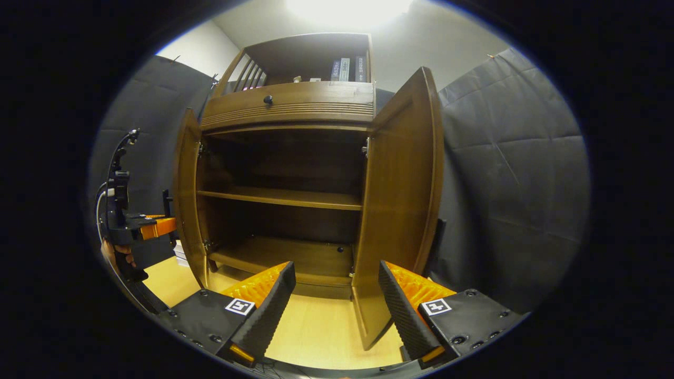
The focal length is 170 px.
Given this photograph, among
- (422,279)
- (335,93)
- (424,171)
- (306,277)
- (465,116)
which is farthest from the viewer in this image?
(465,116)

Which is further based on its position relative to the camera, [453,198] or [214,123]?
[453,198]

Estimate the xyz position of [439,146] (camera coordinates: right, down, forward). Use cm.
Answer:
(8.6, -4.5, 12.0)

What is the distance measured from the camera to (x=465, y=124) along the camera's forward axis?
0.689 m

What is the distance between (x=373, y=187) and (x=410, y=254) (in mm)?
209

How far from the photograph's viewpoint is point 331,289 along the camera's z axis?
529 mm

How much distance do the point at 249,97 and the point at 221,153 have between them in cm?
27.3

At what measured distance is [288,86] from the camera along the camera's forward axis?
37.7 centimetres

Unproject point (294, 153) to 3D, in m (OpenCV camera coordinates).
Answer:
(-0.193, -0.201, 0.716)

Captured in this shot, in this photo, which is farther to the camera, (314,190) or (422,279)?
(314,190)

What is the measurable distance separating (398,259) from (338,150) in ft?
2.001

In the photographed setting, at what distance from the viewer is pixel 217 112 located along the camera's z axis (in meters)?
0.382

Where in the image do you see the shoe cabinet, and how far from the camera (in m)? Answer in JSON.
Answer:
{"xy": [287, 108], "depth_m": 0.380}

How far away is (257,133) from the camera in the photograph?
1.440 feet

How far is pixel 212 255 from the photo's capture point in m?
0.454

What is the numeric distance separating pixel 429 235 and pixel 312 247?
661 millimetres

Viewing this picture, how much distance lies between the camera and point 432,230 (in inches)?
5.08

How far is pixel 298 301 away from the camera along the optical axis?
436mm
